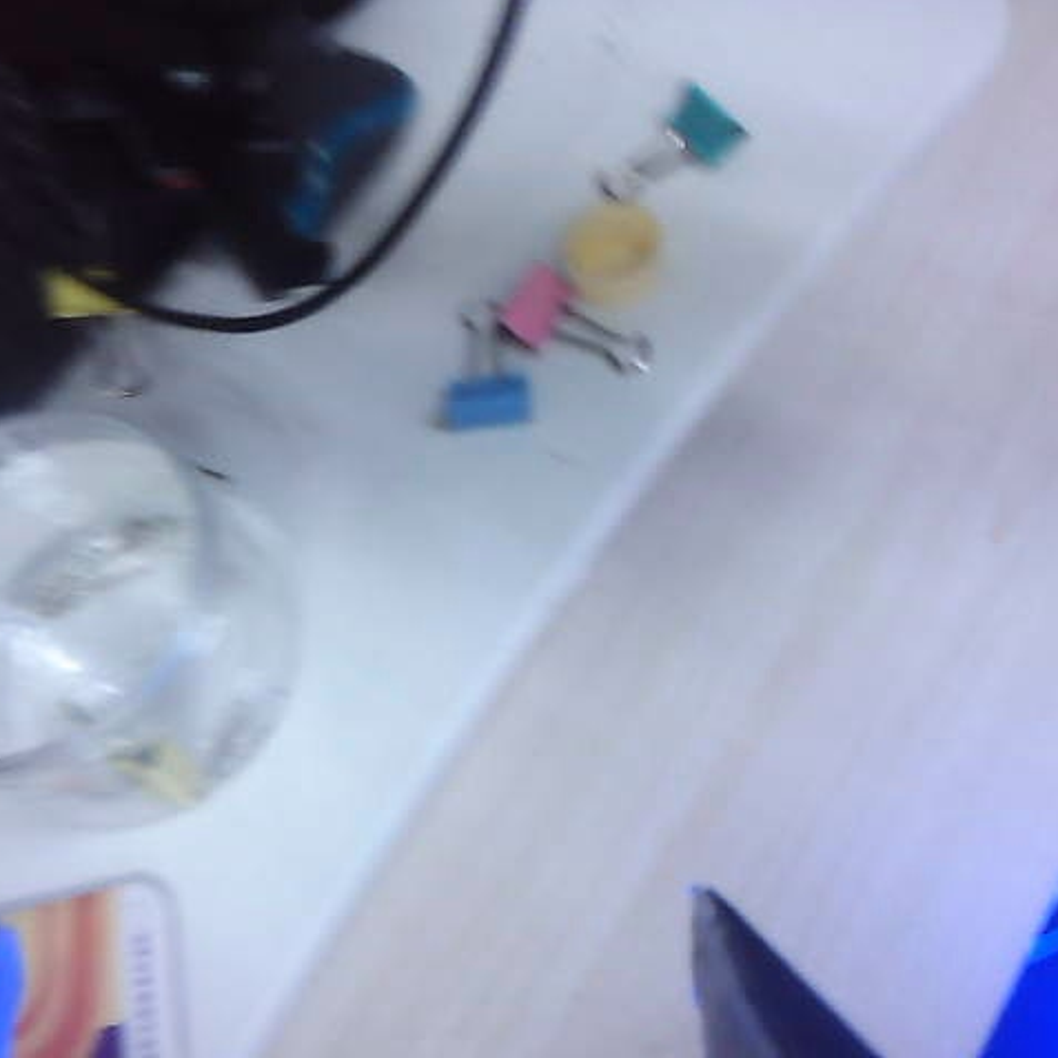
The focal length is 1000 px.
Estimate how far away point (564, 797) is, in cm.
32.5
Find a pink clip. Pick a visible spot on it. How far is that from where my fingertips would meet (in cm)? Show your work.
Where the fingertips would meet: pixel (346, 932), depth ≈ 9.5 cm
Pink clip: pixel (531, 313), depth ≈ 32.7 cm
Forward = object depth − fingertip depth = 32.7 − 9.5 = 23.2 cm
Right of the fingertips ≈ 3.7 cm
Down from the fingertips ≈ -10.8 cm
Total distance = √(forward² + right² + down²) = √(23.2² + 3.7² + (-10.8)²) = 25.9 cm
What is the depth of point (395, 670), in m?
0.29
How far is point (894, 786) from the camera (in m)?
0.31
